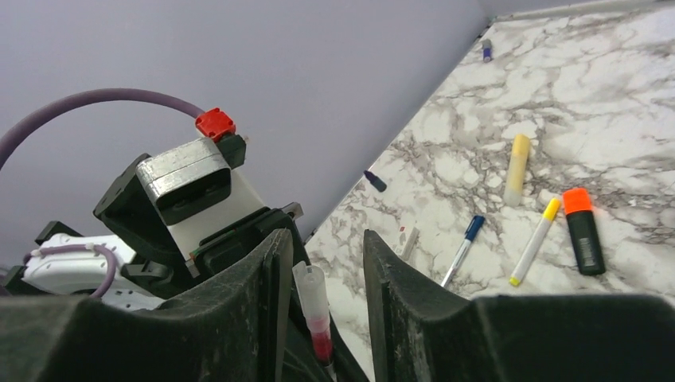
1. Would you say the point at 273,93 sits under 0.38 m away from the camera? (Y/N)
N.
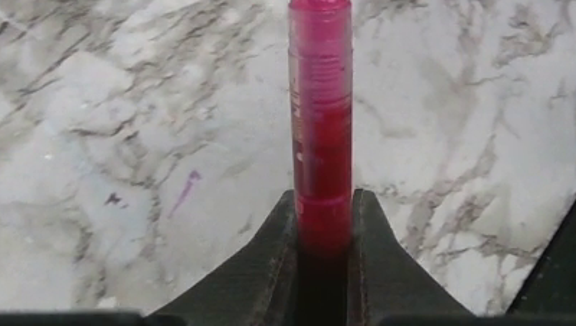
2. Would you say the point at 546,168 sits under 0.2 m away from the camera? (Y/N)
N.
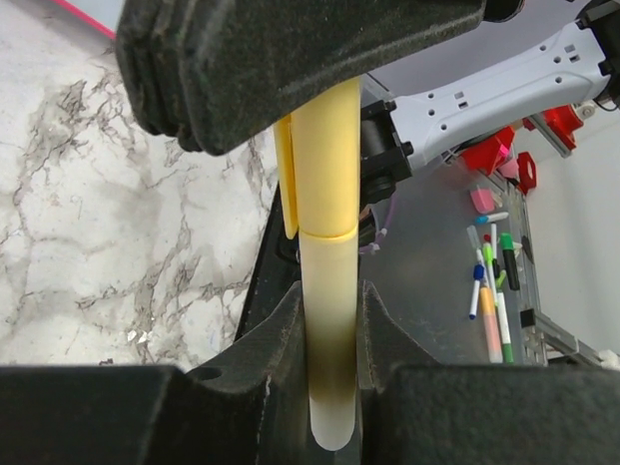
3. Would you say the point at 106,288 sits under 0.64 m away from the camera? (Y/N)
Y.
